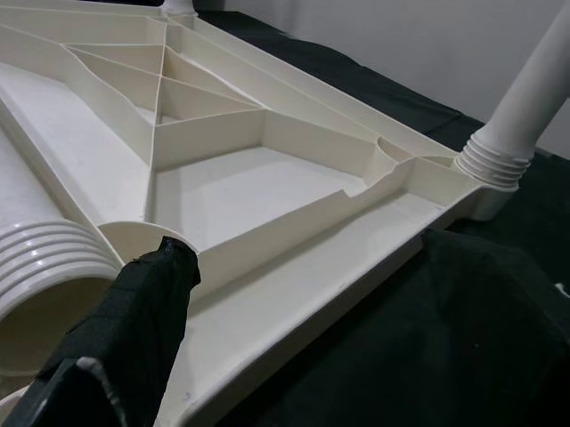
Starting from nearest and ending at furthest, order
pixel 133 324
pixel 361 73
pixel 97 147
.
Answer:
pixel 133 324
pixel 97 147
pixel 361 73

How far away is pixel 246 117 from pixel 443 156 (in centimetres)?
17.1

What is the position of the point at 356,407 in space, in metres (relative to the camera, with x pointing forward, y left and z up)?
(0.148, -0.027, -0.078)

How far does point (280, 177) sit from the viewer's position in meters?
0.283

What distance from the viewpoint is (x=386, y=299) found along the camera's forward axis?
0.644ft

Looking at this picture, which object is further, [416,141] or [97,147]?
[416,141]

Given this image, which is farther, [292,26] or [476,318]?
[292,26]

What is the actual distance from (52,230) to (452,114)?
56.1 centimetres

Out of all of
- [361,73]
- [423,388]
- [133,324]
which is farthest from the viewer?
[361,73]

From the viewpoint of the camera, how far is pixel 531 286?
0.067 m

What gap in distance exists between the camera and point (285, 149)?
0.312 m

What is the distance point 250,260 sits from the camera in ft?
0.620

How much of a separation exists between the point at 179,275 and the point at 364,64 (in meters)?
0.694

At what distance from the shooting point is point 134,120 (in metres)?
0.257

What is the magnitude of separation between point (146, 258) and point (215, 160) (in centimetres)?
20.2

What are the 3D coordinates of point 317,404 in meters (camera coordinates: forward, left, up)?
(0.146, -0.011, -0.075)

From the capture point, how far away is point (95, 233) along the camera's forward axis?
0.467 feet

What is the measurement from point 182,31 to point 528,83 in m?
0.396

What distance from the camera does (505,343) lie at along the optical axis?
69 millimetres

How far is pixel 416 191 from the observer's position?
0.978 ft

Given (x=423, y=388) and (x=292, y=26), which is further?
(x=292, y=26)

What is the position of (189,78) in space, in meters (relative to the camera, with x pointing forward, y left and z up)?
(0.369, 0.101, 0.140)

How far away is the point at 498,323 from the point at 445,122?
1.627 ft
